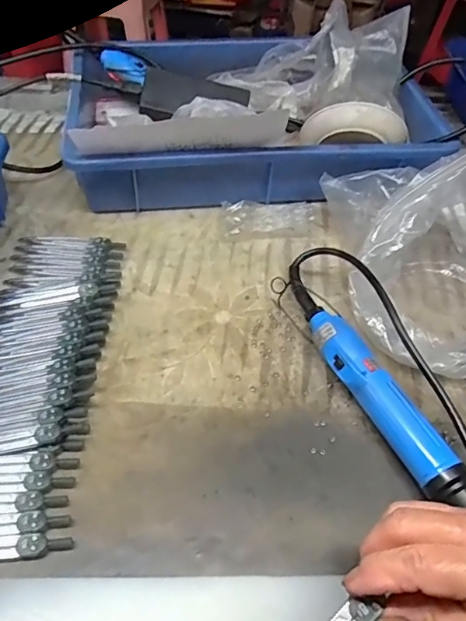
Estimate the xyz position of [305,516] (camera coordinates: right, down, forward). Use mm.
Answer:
(51, 144, 349)

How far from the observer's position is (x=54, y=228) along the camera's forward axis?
1.784 feet

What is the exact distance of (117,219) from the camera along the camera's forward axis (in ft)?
1.835

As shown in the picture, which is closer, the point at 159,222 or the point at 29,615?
the point at 29,615

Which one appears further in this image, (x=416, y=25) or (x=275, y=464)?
(x=416, y=25)

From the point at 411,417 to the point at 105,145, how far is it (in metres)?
0.370

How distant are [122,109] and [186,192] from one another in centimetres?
22.4

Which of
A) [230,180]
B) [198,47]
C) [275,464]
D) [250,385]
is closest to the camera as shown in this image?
[275,464]

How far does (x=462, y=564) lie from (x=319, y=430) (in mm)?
180

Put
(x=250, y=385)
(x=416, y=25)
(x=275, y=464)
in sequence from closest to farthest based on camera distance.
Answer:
(x=275, y=464), (x=250, y=385), (x=416, y=25)

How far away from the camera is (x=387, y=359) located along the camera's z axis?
0.445 m

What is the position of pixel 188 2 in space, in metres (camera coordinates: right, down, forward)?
(-0.190, -1.314, 2.161)

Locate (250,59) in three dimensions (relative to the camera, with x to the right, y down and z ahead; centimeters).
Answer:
(2.4, -34.1, 68.7)

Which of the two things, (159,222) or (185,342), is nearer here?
(185,342)

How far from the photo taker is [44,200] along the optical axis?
573mm

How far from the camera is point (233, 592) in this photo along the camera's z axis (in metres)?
0.312

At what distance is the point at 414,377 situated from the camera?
1.424ft

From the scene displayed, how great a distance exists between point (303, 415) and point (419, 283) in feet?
0.660

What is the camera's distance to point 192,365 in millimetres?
436

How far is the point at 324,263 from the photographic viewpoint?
1.751 ft

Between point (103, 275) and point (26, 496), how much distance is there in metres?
0.219

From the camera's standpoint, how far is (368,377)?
1.298 feet

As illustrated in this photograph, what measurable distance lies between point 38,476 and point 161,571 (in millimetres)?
109
